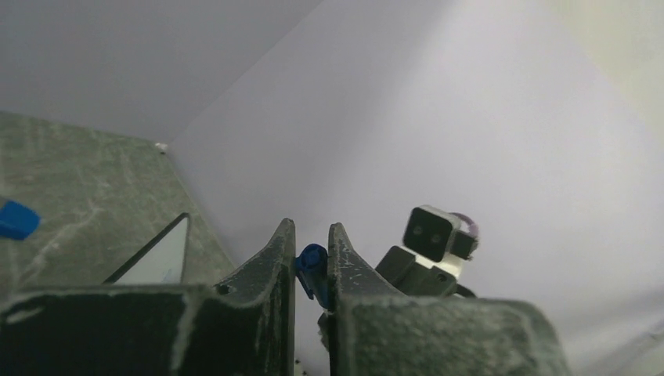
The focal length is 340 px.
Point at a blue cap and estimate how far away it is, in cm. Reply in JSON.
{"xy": [19, 219], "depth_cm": 42.0}
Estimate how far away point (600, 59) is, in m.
0.648
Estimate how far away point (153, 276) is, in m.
0.350
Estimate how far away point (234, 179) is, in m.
0.834
